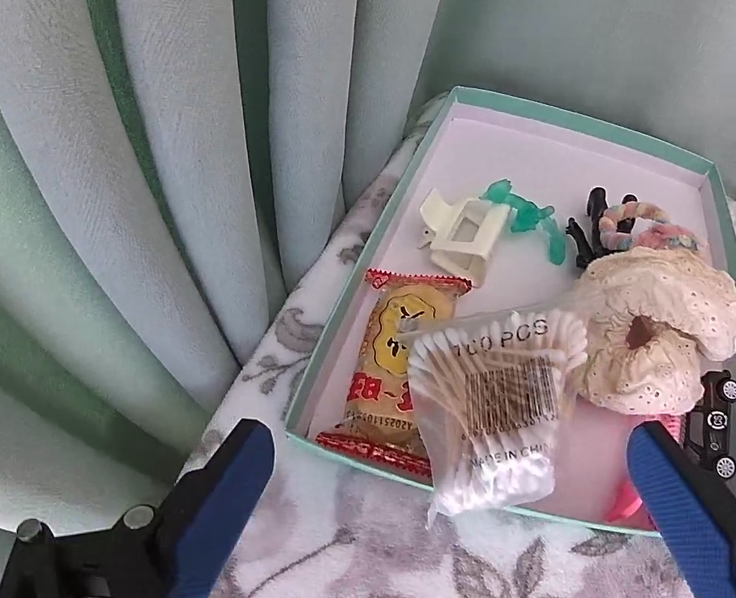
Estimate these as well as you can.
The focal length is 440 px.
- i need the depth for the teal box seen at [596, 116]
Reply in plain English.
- It's roughly 30.4cm from the lens.
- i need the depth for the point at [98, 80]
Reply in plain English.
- It's roughly 10.8cm from the lens.
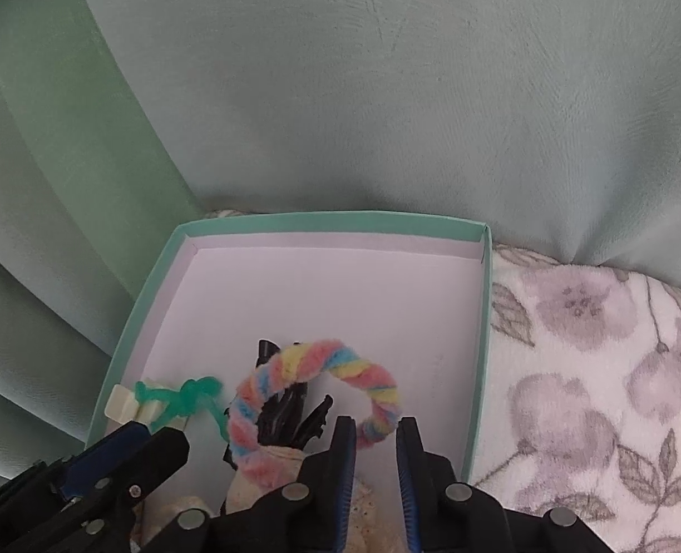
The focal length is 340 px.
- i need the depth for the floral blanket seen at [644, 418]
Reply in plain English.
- It's roughly 11.4cm from the lens.
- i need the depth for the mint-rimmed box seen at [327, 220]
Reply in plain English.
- It's roughly 21.3cm from the lens.
